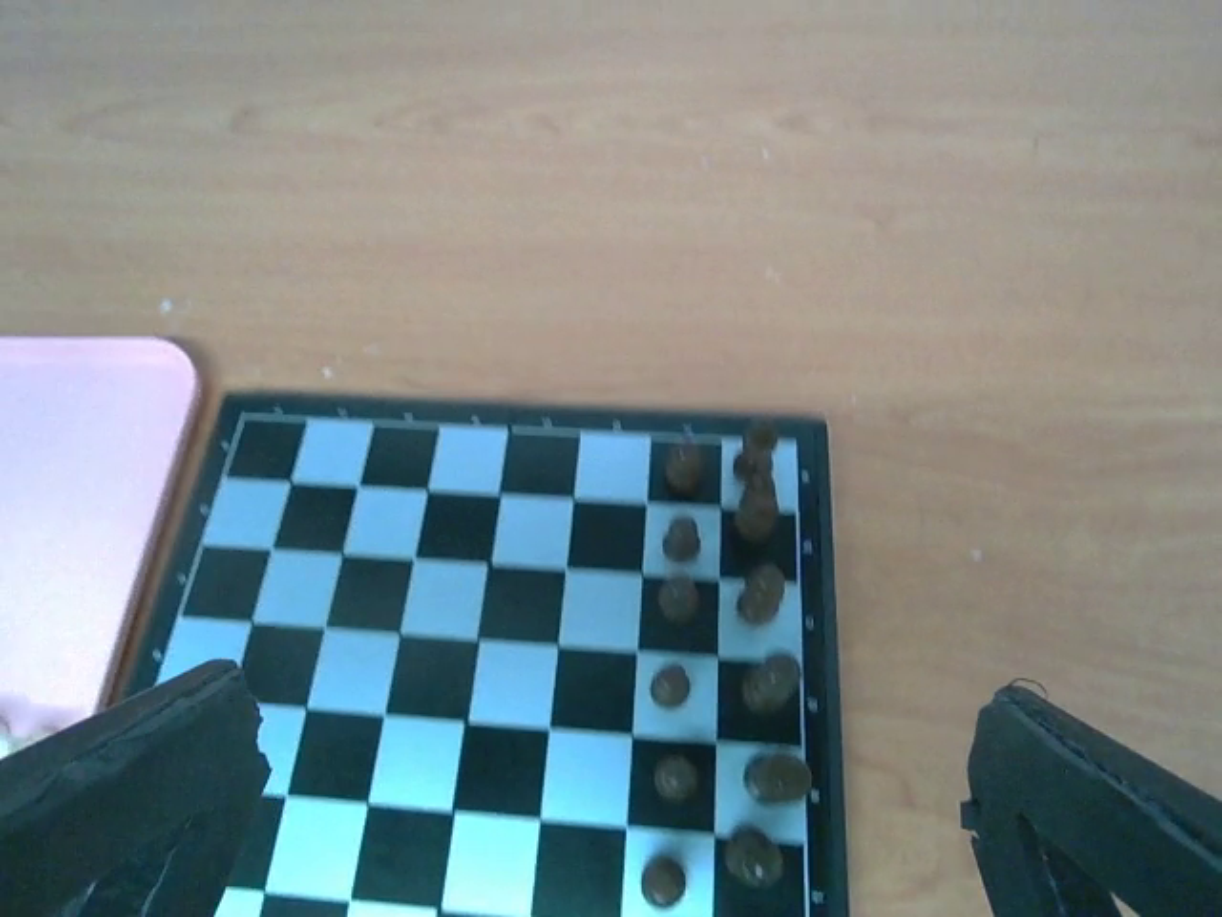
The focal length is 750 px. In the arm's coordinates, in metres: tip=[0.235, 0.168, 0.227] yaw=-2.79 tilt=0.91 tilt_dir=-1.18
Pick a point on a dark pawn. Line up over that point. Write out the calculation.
Dark pawn: at (753, 858)
Going straight down, the gripper lands at: (651, 790)
Offset right in the image ≈ 0.034 m
Offset up in the image ≈ -0.022 m
Image right, in the arm's axes = (cos(yaw), sin(yaw)) = (cos(-2.79), sin(-2.79)) = (-0.939, -0.344)
Image up, in the arm's axes = (-sin(yaw), cos(yaw)) = (0.344, -0.939)
Move = offset right × image right + offset up × image up = 0.034 × (-0.939, -0.344) + (-0.022) × (0.344, -0.939) = (-0.039, 0.009) m
Goal = tip + move = (0.235, 0.168) + (-0.039, 0.009) = (0.196, 0.177) m
Length of the move = √((-0.039)² + 0.009²) = 0.040 m
Lined up already (within 0.02 m)? 0.040 ≥ 0.02, so no
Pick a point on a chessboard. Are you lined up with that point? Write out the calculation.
Chessboard: at (531, 635)
Going straight down, the gripper lands at: (651, 790)
Offset right in the image ≈ -0.047 m
Offset up in the image ≈ 0.057 m
Image right, in the arm's axes = (cos(yaw), sin(yaw)) = (cos(-2.79), sin(-2.79)) = (-0.939, -0.344)
Image up, in the arm's axes = (-sin(yaw), cos(yaw)) = (0.344, -0.939)
Move = offset right × image right + offset up × image up = -0.047 × (-0.939, -0.344) + 0.057 × (0.344, -0.939) = (0.064, -0.037) m
Goal = tip + move = (0.235, 0.168) + (0.064, -0.037) = (0.299, 0.131) m
Length of the move = √(0.064² + (-0.037)²) = 0.074 m
Lined up (within 0.02 m)? 0.074 ≥ 0.02, so no
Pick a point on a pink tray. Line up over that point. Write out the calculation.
Pink tray: at (96, 409)
Going straight down, the gripper lands at: (651, 790)
Offset right in the image ≈ -0.275 m
Offset up in the image ≈ 0.170 m
Image right, in the arm's axes = (cos(yaw), sin(yaw)) = (cos(-2.79), sin(-2.79)) = (-0.939, -0.344)
Image up, in the arm's axes = (-sin(yaw), cos(yaw)) = (0.344, -0.939)
Move = offset right × image right + offset up × image up = -0.275 × (-0.939, -0.344) + 0.170 × (0.344, -0.939) = (0.317, -0.065) m
Goal = tip + move = (0.235, 0.168) + (0.317, -0.065) = (0.552, 0.103) m
Length of the move = √(0.317² + (-0.065)²) = 0.324 m
Lined up already (within 0.02 m)? 0.324 ≥ 0.02, so no
